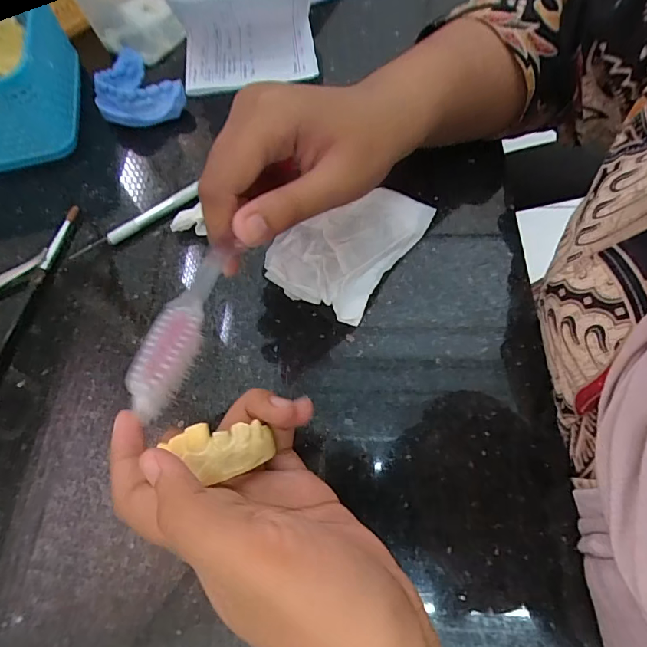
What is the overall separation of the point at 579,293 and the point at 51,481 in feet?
0.900

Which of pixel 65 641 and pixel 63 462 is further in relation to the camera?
pixel 63 462

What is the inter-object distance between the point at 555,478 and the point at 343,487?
0.102 metres

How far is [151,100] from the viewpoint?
330mm

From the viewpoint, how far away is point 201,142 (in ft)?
1.116

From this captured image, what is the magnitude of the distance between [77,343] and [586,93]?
0.334 metres

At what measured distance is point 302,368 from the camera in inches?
9.74

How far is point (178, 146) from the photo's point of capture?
0.333 meters

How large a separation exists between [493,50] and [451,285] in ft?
0.445

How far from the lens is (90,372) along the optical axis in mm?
253

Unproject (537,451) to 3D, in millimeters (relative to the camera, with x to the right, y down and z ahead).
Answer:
(107, 64, 221)

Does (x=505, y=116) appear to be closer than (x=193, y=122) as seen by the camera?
Yes

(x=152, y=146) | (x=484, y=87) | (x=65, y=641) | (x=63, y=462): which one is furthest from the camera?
(x=152, y=146)

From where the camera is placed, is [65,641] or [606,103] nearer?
[65,641]

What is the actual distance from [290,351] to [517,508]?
138mm

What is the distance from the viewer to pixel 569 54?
0.273 metres

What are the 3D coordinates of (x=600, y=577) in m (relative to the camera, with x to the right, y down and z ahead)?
(0.114, 0.105, 0.183)

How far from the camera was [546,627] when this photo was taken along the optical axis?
0.189 m

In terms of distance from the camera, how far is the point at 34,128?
30.8 cm

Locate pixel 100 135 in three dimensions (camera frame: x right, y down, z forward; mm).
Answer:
(-170, -143, 336)

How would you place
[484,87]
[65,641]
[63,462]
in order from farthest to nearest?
1. [484,87]
2. [63,462]
3. [65,641]

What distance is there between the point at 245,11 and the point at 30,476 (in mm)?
361

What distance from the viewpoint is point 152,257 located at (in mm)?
288
